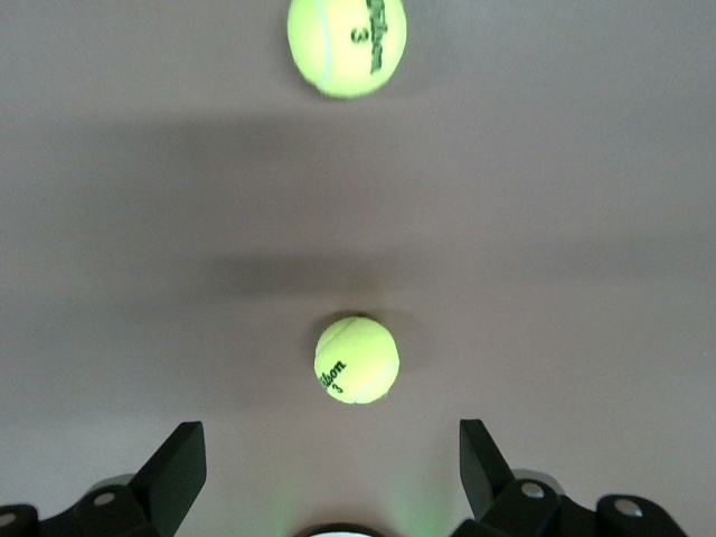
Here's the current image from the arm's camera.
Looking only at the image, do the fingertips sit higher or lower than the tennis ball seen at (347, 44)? lower
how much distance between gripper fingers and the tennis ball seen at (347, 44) about 186 mm
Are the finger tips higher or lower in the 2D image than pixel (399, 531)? higher
